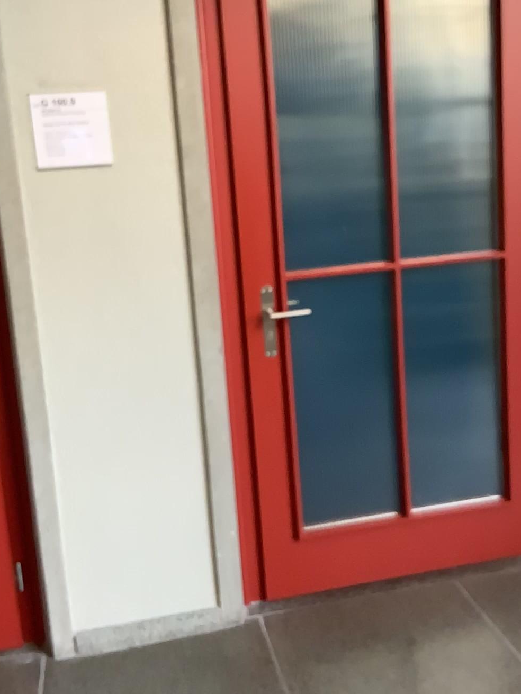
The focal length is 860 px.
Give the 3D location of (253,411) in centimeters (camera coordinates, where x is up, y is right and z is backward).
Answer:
(-21, -2, -281)

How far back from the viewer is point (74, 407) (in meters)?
2.62

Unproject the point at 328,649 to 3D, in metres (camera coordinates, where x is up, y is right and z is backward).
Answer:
(-0.92, 0.21, -2.65)

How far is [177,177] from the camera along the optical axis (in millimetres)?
2511

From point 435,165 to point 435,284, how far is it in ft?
1.38

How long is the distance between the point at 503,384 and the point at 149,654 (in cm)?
146

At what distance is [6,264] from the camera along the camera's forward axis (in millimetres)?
2487

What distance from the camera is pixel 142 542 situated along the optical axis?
2.74 m

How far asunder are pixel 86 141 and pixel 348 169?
0.83m

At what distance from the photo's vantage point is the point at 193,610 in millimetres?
2831

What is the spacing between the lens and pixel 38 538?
2.67 metres

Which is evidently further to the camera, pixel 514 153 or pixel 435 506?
pixel 435 506

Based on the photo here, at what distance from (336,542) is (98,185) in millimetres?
1440

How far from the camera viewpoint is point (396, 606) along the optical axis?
2857 millimetres

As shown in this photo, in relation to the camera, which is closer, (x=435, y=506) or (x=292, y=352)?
(x=292, y=352)

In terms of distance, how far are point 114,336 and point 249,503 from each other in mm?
737

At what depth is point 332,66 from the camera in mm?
2619

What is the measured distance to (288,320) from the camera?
2740 mm

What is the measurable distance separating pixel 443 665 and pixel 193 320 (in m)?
1.25

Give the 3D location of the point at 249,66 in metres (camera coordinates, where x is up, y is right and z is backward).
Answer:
(0.85, -0.03, -2.55)
